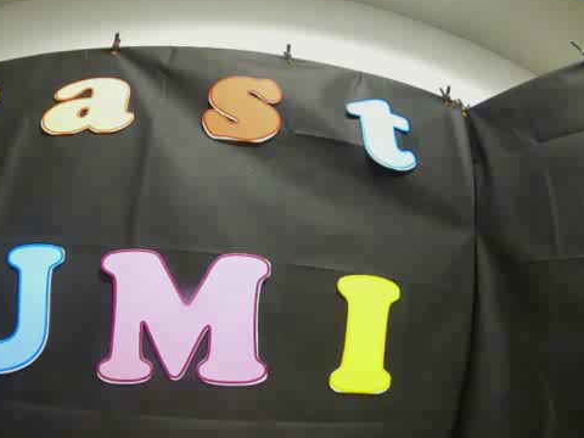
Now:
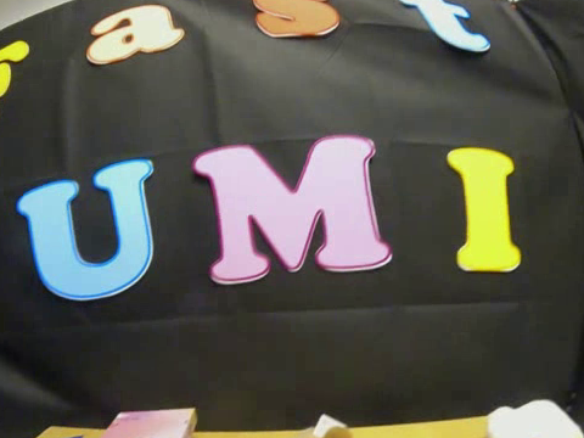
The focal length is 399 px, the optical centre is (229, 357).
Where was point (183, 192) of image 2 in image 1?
[86, 287]
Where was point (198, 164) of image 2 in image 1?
[106, 262]
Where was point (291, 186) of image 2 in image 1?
[186, 299]
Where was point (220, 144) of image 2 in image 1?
[131, 245]
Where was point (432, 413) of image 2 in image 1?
out of view
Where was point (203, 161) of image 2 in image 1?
[111, 259]
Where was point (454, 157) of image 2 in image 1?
[344, 283]
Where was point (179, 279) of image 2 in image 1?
[67, 370]
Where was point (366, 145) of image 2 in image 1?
[264, 266]
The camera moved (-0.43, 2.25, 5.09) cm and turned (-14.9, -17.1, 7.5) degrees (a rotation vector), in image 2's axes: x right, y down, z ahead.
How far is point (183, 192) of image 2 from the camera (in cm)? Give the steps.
In image 1: (86, 287)
Lens distortion: too large to triangulate
Estimated depth ≈ 71.6 cm
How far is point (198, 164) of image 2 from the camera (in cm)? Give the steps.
In image 1: (106, 262)
Lens distortion: too large to triangulate
Estimated depth ≈ 69.2 cm
